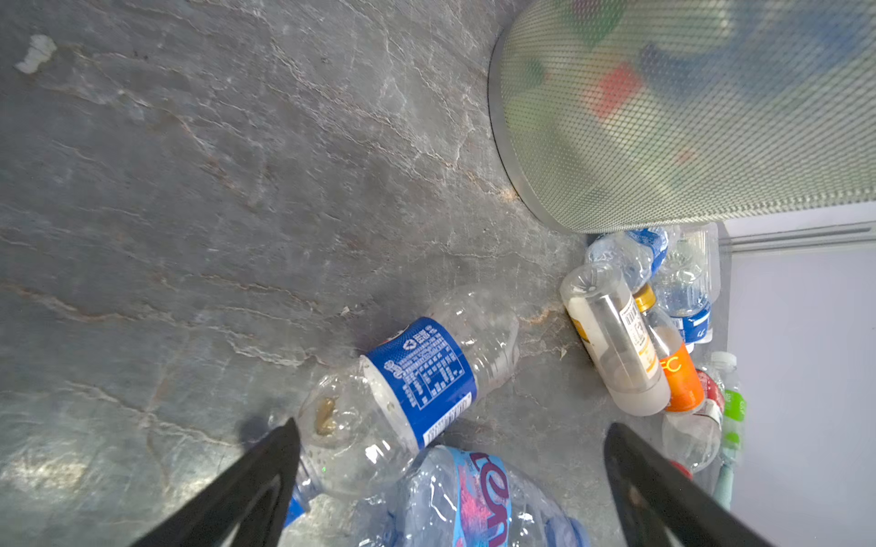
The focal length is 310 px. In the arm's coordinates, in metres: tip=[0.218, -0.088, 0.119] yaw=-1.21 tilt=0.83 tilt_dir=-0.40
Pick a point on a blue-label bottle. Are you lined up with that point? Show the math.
Blue-label bottle: pixel (422, 374)
Where the gripper would land if lowered vertically: (331, 380)
Error right in the picture ≈ 0.029 m
Error up in the picture ≈ 0.007 m
Picture right, in the arm's axes = (cos(yaw), sin(yaw)) = (cos(-1.21), sin(-1.21)) = (0.353, -0.936)
Picture up, in the arm's axes = (-sin(yaw), cos(yaw)) = (0.936, 0.353)
Move = error right * picture right + error up * picture up = 0.029 * (0.353, -0.936) + 0.007 * (0.936, 0.353) = (0.017, -0.025) m
New position = tip + move = (0.218, -0.088) + (0.017, -0.025) = (0.235, -0.113) m
Distance to move = sqrt(0.017^2 + (-0.025)^2) = 0.030 m
Lined up (within 0.02 m)? 0.030 >= 0.02, so no
